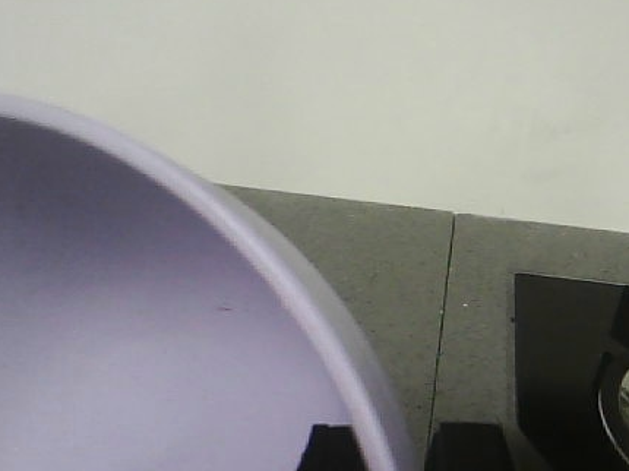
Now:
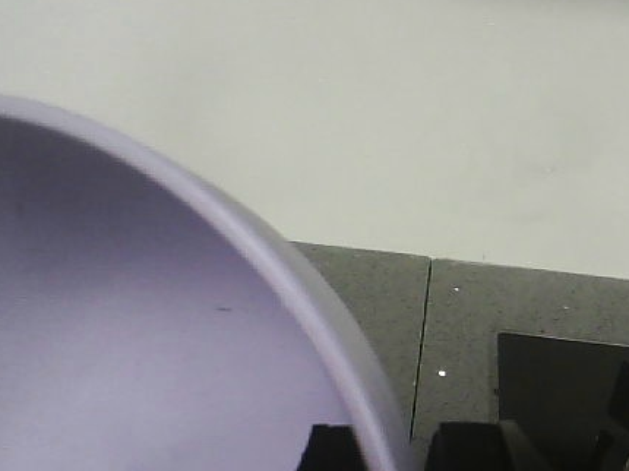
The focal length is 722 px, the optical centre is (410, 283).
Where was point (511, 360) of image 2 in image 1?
[525, 298]
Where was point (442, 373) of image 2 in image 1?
[465, 304]
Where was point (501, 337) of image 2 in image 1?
[517, 277]
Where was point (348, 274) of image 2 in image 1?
[381, 224]
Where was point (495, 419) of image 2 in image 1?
[512, 340]
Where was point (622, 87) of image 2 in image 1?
[627, 55]
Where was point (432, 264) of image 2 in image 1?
[455, 217]
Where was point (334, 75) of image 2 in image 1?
[371, 45]
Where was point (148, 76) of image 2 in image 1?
[208, 46]
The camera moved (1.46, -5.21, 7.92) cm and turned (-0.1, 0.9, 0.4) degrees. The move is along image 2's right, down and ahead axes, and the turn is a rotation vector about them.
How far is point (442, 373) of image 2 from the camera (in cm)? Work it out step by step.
In image 1: (465, 304)
Lens distortion: small
With the camera's turn undone = (465, 304) rotated by (0.1, -0.9, -0.4) degrees = (454, 302)
Parallax in y = 302 - 373 = -71 px
Pixels from centre = 302 - 283 = 19 px
Depth = (focal length * move down - pixels from centre * move ahead) / parallax = (722 * (-5.21) - 19 * 7.92) / (-71) = (-3761.62 - 150.48) / (-71) = -3912.1 / (-71) = 55.1 cm
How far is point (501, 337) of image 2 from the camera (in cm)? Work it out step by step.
In image 1: (517, 277)
Lens distortion: small
With the camera's turn undone = (517, 277) rotated by (0.1, -0.9, -0.4) degrees = (505, 275)
Parallax in y = 275 - 337 = -62 px
Pixels from centre = 275 - 283 = -8 px
Depth = (focal length * move down - pixels from centre * move ahead) / parallax = (722 * (-5.21) - (-8) * 7.92) / (-62) = (-3761.62 - (-63.36)) / (-62) = -3698.26 / (-62) = 59.6 cm
